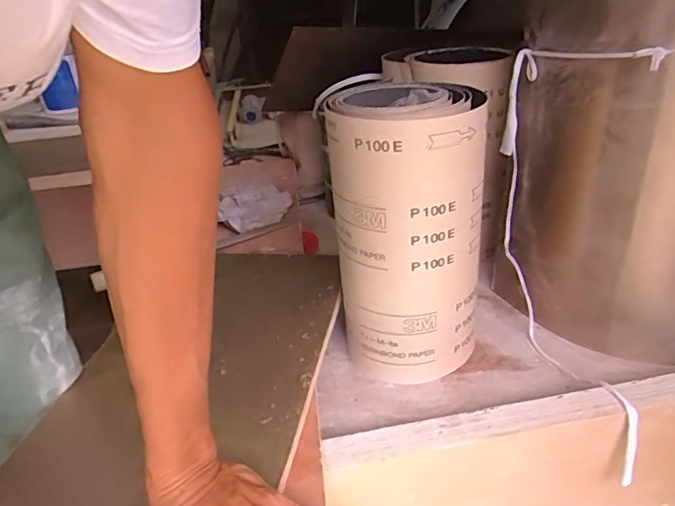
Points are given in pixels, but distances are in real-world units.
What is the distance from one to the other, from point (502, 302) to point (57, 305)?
0.560 meters

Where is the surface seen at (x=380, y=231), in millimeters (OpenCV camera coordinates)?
(43, -21, 516)

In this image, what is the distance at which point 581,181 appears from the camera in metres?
0.596

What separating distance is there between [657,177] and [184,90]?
0.693 m

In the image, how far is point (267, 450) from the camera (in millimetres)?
438

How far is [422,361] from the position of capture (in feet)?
1.940

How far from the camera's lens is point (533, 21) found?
572 mm

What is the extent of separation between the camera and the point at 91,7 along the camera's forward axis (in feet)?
0.771

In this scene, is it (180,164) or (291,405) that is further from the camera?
(291,405)

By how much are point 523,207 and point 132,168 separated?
52.4cm

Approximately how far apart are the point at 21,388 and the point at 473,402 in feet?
1.500

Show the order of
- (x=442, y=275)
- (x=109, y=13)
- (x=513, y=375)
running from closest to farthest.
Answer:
(x=109, y=13)
(x=442, y=275)
(x=513, y=375)

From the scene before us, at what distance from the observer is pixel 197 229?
12.60 inches

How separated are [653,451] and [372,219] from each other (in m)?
0.381

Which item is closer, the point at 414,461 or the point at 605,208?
the point at 414,461

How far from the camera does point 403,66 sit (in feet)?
2.484

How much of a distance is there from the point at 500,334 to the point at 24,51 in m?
0.607

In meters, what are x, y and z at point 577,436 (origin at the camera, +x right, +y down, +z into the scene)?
(0.233, 0.178, 0.496)

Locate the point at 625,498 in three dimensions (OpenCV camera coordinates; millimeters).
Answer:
(320, 273, 566)

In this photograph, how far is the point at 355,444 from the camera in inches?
18.94

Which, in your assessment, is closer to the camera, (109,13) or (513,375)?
(109,13)

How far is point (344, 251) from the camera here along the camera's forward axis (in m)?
0.568

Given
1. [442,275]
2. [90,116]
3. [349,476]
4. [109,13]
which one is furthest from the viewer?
[442,275]
